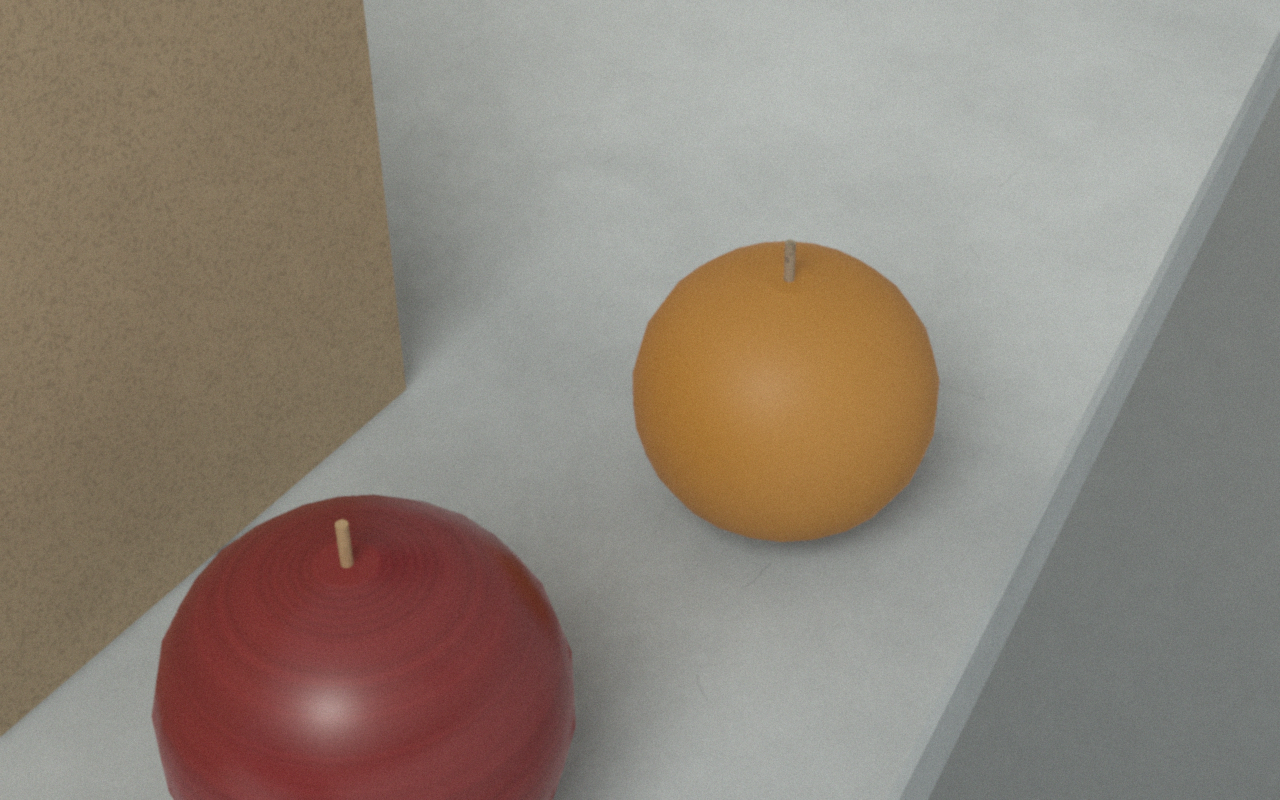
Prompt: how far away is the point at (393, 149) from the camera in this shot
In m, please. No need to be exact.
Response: 0.65 m.

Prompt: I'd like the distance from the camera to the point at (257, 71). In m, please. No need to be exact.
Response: 0.47 m.

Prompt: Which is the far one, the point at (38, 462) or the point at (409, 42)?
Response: The point at (409, 42).

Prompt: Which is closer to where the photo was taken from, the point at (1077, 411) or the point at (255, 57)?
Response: The point at (255, 57).

